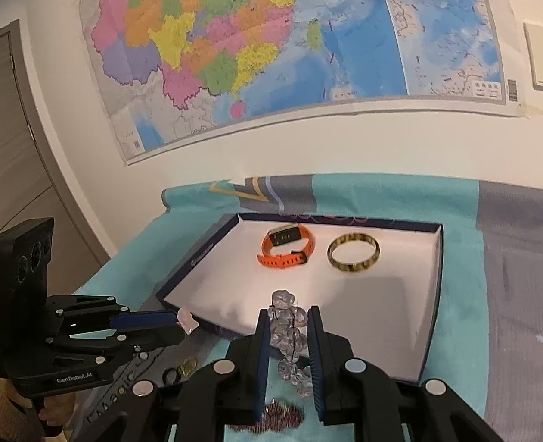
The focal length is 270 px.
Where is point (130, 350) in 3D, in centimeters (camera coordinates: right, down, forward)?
(-9.9, 8.5, 14.8)

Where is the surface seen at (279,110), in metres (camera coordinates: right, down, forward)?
(0.010, -0.176, 0.394)

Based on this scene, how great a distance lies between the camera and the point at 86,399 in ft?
0.680

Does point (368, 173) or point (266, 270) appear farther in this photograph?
point (368, 173)

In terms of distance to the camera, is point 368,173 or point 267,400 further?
point 368,173

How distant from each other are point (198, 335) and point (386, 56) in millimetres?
403

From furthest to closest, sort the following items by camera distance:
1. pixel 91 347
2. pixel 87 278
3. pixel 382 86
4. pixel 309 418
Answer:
pixel 87 278 > pixel 382 86 > pixel 309 418 > pixel 91 347

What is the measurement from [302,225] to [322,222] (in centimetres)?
2.7

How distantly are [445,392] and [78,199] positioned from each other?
1576 millimetres

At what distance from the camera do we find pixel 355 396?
62 millimetres

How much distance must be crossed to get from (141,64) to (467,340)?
2.378 ft

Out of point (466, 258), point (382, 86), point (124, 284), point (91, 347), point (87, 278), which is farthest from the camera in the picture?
point (87, 278)

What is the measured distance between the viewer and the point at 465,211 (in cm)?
28.8

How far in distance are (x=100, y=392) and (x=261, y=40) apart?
1.705 feet

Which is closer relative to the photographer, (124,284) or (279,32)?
(279,32)

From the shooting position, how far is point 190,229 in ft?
1.649

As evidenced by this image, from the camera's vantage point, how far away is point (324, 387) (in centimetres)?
6.7

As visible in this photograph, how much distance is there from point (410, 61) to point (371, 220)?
0.213 meters

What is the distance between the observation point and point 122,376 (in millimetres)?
234

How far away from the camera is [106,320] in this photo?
185 millimetres

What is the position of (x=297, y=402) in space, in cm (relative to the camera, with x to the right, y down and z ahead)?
(1.9, 14.0, 17.0)

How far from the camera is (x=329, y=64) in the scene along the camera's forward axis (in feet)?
1.023

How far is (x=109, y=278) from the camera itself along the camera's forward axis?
0.436 metres
